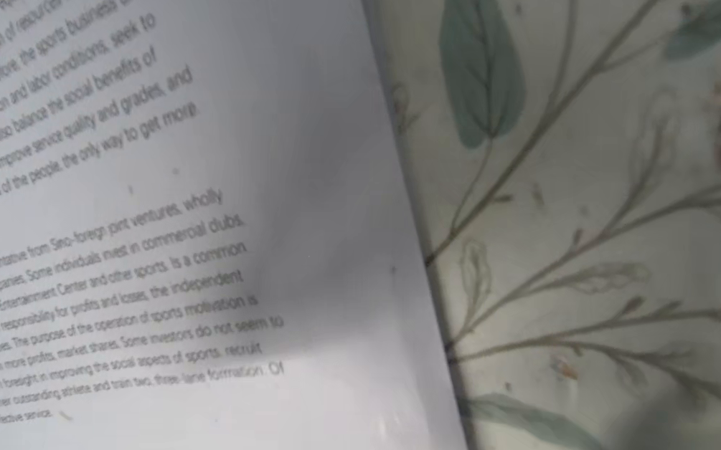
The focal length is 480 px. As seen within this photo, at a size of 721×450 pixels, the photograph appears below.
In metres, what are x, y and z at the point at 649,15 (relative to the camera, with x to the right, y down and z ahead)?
(0.045, -0.030, 0.082)

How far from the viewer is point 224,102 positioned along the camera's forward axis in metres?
0.103

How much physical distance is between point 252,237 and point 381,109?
39 mm

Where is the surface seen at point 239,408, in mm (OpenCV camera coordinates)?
(-32, 45, 121)

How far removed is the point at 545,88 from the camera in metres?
0.088

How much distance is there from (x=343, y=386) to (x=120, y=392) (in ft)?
0.221

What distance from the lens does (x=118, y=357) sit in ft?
0.418

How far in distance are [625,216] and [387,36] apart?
53 millimetres

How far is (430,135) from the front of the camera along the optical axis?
0.094 m

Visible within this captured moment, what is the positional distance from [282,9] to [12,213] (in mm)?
89

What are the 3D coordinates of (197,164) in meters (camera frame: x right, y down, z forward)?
(-0.036, -0.012, 0.107)

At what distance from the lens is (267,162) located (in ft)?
0.339

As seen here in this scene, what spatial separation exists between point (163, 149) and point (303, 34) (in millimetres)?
39

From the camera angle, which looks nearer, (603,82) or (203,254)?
(603,82)

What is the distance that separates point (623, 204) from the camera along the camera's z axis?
8.8cm

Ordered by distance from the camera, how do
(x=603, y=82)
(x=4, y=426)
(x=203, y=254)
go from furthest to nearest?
(x=4, y=426) → (x=203, y=254) → (x=603, y=82)

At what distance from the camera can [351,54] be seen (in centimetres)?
9.5

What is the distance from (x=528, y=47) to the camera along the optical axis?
8.7 centimetres

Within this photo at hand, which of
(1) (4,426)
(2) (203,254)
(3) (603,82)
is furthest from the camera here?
(1) (4,426)

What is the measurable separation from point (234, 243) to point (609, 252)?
77mm

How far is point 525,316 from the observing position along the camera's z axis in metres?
0.097

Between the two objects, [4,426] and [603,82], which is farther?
[4,426]
